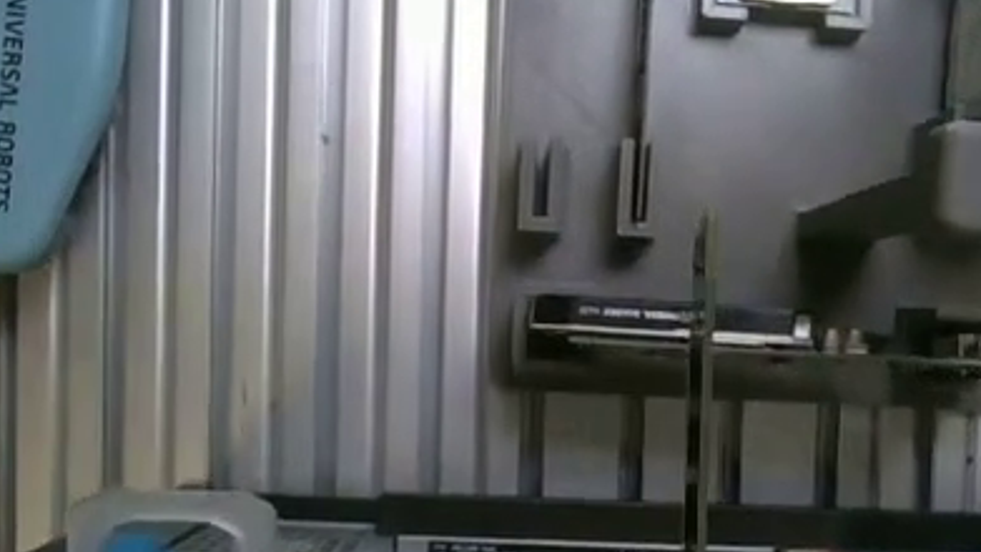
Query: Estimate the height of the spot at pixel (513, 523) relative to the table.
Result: Its height is 1.7 cm.
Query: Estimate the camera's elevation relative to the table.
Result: The camera is at 38.8 cm.
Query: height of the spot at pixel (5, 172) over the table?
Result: Its height is 4.0 cm.
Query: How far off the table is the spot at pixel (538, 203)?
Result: Its height is 1.9 cm.
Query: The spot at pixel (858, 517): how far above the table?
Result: It's 1.7 cm up.
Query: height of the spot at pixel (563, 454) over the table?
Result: It's 0.0 cm up.
